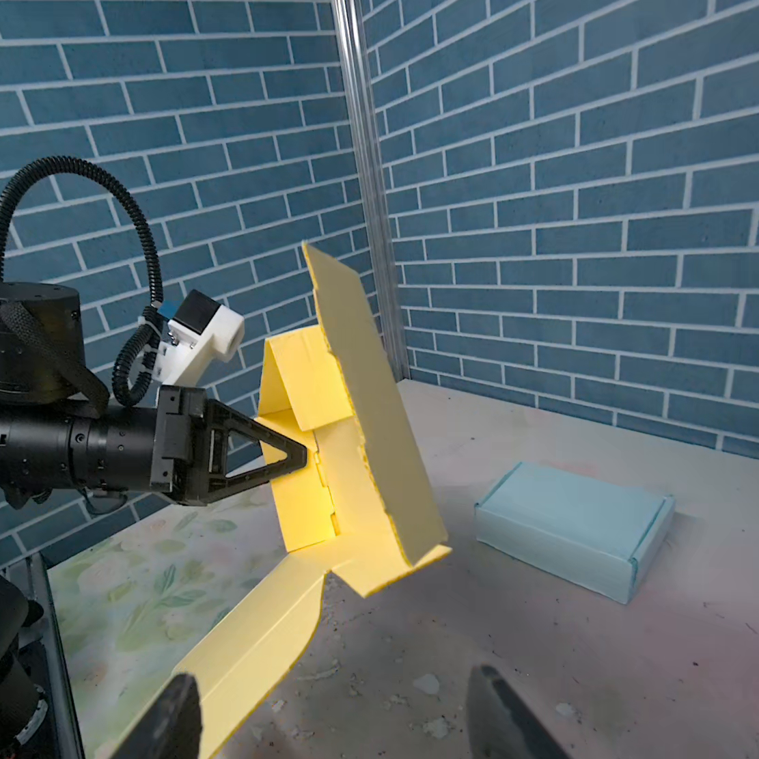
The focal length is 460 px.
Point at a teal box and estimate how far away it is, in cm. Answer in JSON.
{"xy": [582, 527], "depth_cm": 44.2}
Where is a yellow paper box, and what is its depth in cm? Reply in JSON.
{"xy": [359, 514], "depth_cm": 31.0}
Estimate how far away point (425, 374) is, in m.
0.980
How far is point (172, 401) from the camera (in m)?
0.298
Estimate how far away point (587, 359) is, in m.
0.682
